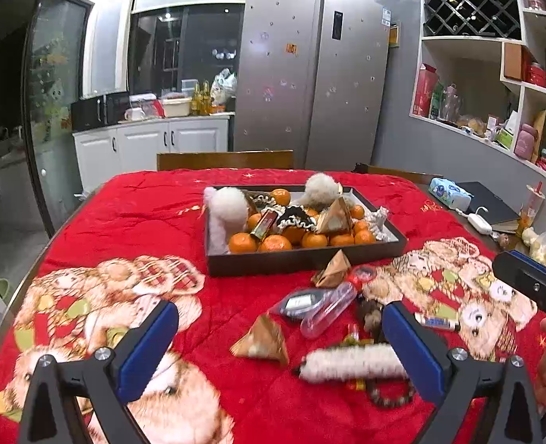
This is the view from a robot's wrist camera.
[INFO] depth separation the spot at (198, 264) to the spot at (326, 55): 790 millimeters.
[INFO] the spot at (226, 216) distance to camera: 334 millimeters.
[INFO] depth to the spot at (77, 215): 395 millimeters.
